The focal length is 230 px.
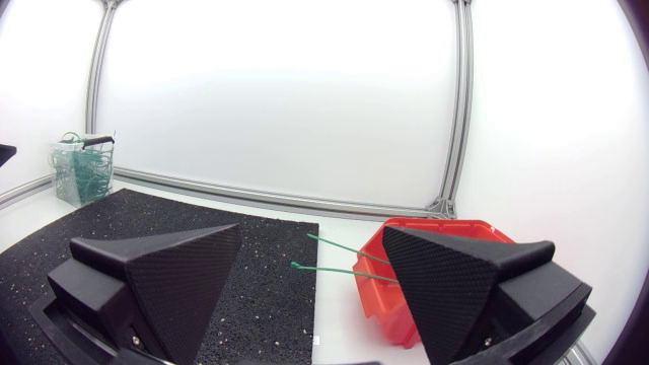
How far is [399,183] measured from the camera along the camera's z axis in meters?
0.63

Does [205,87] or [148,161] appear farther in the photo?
[148,161]

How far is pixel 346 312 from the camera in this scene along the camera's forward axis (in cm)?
27.5

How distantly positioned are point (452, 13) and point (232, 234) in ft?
2.68

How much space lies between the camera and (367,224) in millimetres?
585

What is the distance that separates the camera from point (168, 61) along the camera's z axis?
576 mm

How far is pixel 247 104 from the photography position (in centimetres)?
60.3

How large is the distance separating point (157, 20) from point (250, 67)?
1.480 feet

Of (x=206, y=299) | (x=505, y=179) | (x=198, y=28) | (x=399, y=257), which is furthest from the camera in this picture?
(x=198, y=28)

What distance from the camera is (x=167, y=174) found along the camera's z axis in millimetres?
656

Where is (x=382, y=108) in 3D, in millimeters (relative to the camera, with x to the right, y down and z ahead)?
(184, -168, 592)

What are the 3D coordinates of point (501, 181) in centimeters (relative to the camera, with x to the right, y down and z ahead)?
(41.7, 2.4, 39.2)

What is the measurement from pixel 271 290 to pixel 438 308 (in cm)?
27.7

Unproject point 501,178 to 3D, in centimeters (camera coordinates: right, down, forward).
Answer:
(41.8, 1.8, 39.3)

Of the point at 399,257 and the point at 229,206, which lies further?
the point at 229,206

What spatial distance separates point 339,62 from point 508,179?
512 millimetres

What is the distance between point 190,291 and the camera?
6.6 cm

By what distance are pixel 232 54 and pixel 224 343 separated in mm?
665

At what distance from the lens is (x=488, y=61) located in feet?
1.40

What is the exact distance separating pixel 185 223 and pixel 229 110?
0.34 metres

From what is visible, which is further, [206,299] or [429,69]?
[429,69]

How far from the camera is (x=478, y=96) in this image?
0.49 metres

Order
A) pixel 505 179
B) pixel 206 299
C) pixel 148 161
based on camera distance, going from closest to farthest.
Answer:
pixel 206 299, pixel 505 179, pixel 148 161
